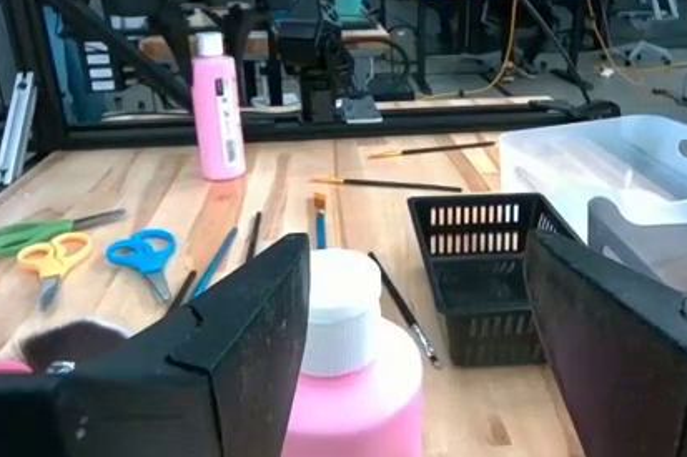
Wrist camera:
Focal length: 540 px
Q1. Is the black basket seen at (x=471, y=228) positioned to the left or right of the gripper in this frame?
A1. right

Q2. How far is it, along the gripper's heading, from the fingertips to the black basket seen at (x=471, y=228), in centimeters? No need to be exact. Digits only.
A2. 31

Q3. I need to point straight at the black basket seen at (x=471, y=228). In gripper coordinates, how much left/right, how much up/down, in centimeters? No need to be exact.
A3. right: 6, down: 14

